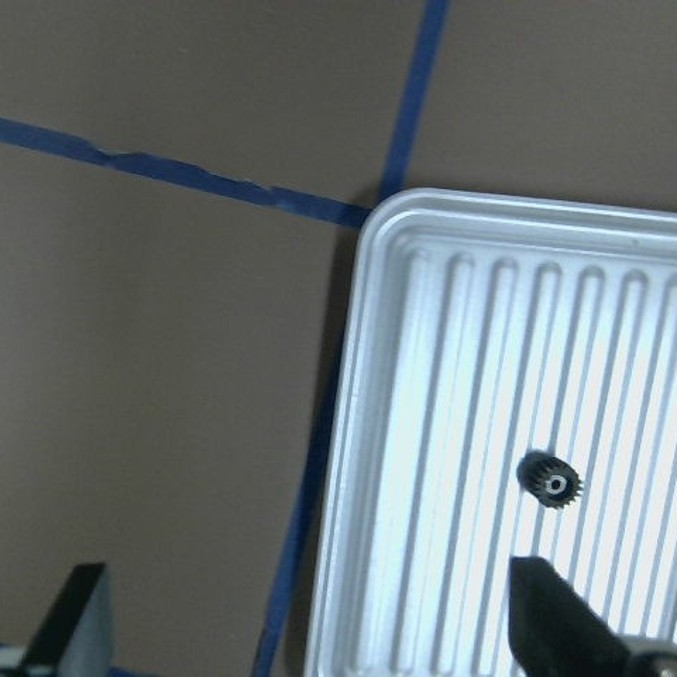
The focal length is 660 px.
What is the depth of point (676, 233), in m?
0.29
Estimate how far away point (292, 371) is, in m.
0.30
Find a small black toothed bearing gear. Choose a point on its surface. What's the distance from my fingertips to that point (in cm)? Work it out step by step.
Where the fingertips would meet: at (305, 574), depth ≈ 16.0 cm
Small black toothed bearing gear: at (543, 473), depth ≈ 30.0 cm
Ahead = object depth − fingertip depth = 30.0 − 16.0 = 14.0 cm
Right of the fingertips ≈ 11.9 cm
Down from the fingertips ≈ 0.4 cm
Straight-line distance = √(ahead² + right² + down²) = √(14.0² + 11.9² + 0.4²) = 18.4 cm
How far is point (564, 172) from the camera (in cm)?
29.2
